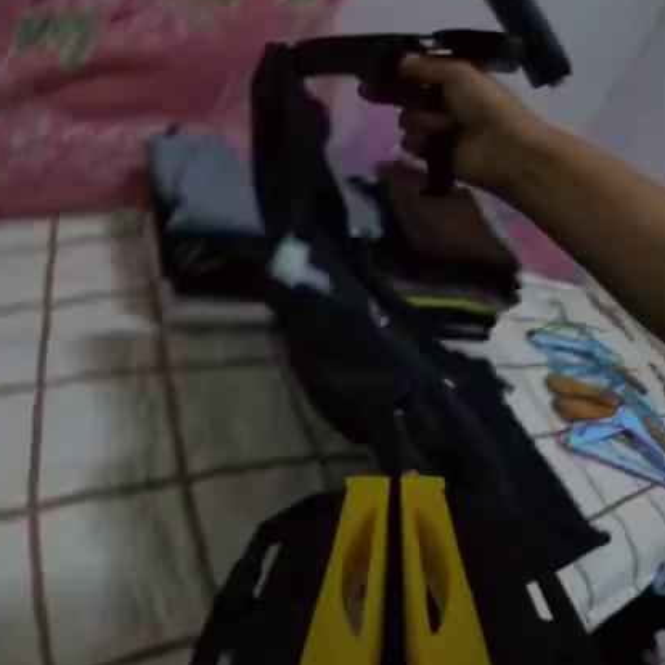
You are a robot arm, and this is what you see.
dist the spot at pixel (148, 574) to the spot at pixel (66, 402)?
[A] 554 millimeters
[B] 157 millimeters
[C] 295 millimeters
C
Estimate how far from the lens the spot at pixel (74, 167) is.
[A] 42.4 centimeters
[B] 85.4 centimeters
B
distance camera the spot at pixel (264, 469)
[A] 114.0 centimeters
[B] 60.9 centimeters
B
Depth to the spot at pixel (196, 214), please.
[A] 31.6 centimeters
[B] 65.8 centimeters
B
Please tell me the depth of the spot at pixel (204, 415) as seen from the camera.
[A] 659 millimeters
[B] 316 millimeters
A
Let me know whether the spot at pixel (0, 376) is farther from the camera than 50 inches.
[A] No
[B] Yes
A
